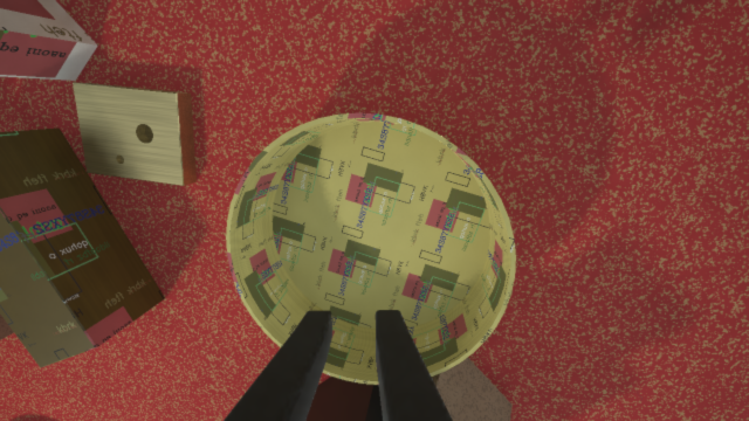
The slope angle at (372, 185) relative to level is 0°.
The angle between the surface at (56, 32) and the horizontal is 90°.
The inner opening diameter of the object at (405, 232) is 5.7 inches.
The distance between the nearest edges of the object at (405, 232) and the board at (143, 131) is 2.1 inches.
